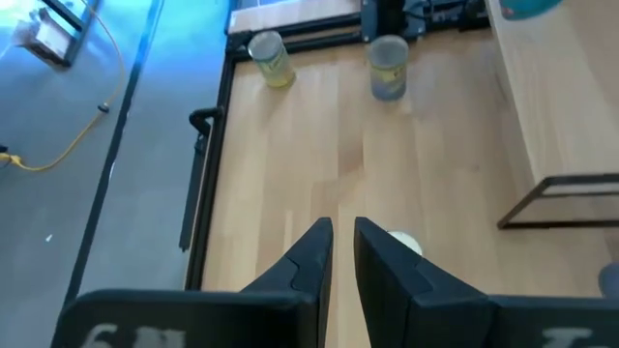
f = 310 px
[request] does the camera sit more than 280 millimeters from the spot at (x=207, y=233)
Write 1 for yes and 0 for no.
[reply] 1
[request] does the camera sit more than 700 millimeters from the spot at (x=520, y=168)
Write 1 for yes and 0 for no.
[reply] 0
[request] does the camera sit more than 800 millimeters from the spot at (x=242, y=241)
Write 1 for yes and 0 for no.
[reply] 0
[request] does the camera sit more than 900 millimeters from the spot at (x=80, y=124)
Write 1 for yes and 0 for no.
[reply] 1
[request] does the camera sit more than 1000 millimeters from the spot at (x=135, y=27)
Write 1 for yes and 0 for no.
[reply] 1
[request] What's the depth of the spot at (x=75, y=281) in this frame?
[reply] About 1566 millimeters.
